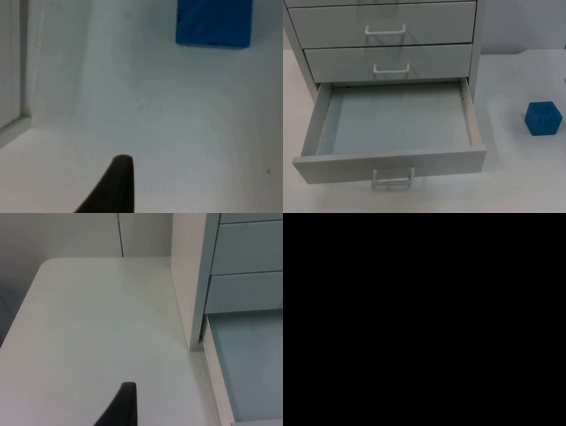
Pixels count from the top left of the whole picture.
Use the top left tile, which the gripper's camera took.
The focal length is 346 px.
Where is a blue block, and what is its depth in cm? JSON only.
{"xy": [216, 7], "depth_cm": 23.4}
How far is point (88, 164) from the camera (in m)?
0.307
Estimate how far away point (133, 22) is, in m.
0.298
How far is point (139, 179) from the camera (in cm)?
30.1
